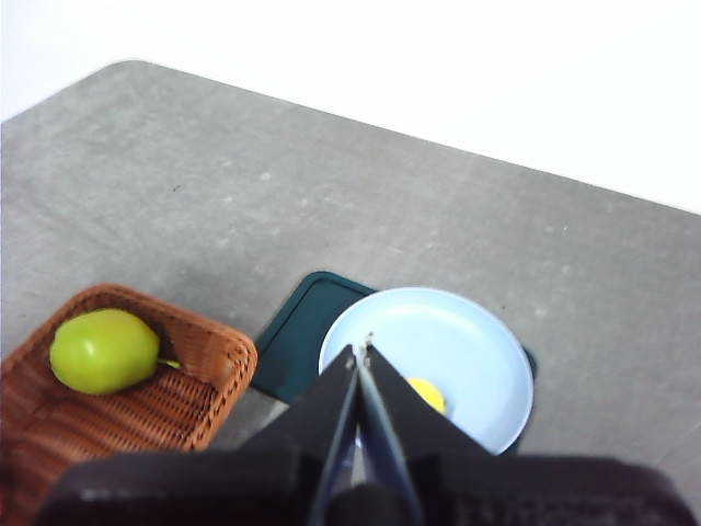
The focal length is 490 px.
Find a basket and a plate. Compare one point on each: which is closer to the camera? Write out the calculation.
Basket: at (55, 427), depth ≈ 42.5 cm
Plate: at (436, 336), depth ≈ 50.8 cm
Depths: 42.5 < 50.8
Closer to the camera: basket
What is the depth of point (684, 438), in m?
0.455
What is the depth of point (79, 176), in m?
0.678
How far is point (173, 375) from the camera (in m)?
0.465
